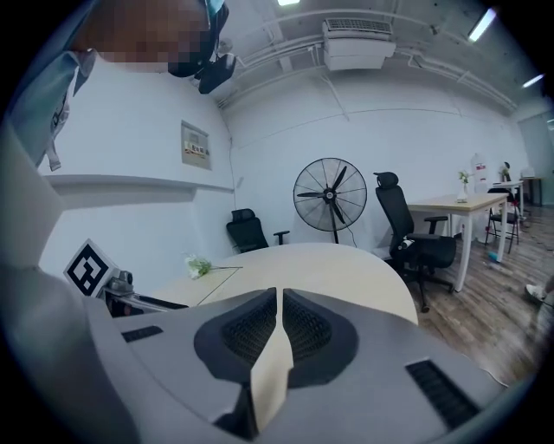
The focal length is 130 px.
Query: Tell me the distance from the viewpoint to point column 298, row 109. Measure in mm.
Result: It's roughly 1567 mm from the lens.
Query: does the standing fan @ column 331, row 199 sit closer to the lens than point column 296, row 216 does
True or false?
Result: True.
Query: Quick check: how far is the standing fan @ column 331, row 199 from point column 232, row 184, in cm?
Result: About 139.2 cm.
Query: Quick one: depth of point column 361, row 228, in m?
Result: It's 1.600 m away.
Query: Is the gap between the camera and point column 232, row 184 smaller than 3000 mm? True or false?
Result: True.
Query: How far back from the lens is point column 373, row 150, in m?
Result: Around 1.413 m.
